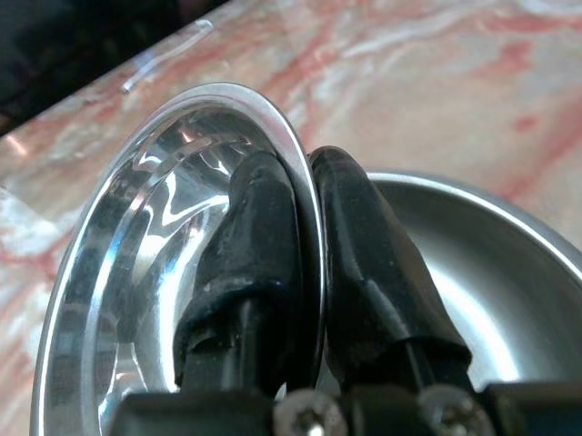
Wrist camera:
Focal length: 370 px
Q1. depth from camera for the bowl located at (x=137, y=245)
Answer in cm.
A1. Roughly 16.8 cm

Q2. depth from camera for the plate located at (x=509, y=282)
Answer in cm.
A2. Roughly 13.6 cm

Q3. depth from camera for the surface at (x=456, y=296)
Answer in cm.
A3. Roughly 14.8 cm

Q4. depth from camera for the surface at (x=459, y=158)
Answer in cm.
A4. Roughly 21.4 cm

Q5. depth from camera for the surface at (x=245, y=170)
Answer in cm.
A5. Roughly 8.1 cm

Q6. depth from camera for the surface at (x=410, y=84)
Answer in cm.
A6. Roughly 28.5 cm

